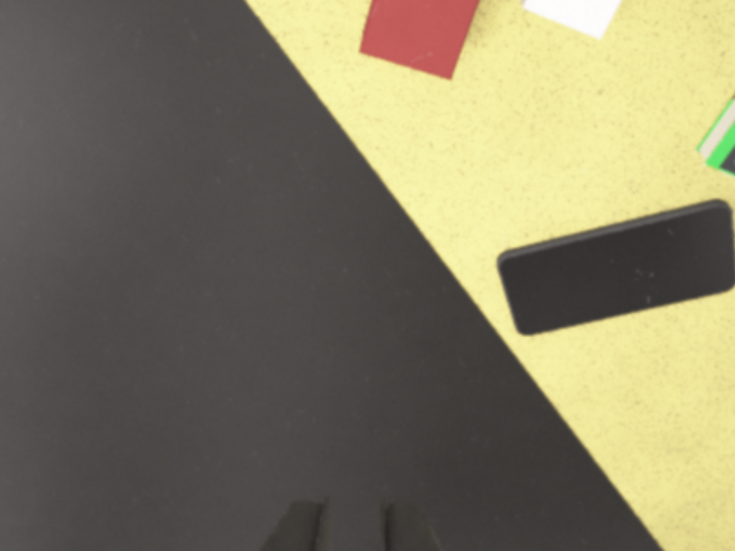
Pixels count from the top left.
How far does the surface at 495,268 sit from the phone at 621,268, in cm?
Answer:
7.9 centimeters.
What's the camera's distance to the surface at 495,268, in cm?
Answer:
48.5 centimeters.
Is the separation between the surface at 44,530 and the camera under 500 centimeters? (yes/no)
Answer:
Yes.
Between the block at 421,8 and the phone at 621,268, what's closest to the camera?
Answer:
The block.
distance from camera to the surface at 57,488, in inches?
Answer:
78.7 inches.
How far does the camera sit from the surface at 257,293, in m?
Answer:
1.593 meters.
